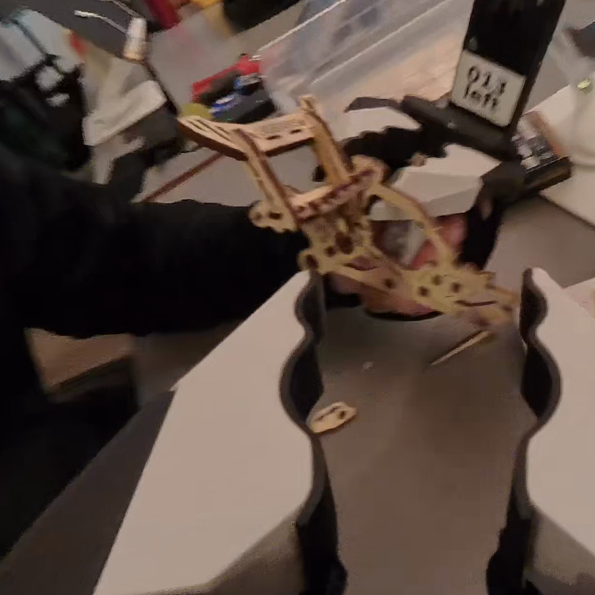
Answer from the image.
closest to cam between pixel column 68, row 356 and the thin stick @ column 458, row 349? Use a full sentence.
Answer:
Comparing pixel column 68, row 356 and the thin stick @ column 458, row 349, the smaller distance from the camera belongs to the thin stick @ column 458, row 349.
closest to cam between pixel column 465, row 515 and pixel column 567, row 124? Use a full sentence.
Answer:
Comparing pixel column 465, row 515 and pixel column 567, row 124, the smaller distance from the camera belongs to pixel column 465, row 515.
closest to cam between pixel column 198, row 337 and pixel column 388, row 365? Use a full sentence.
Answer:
Comparing pixel column 198, row 337 and pixel column 388, row 365, the smaller distance from the camera belongs to pixel column 388, row 365.
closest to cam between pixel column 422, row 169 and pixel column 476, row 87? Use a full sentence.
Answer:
Comparing pixel column 422, row 169 and pixel column 476, row 87, the smaller distance from the camera belongs to pixel column 422, row 169.
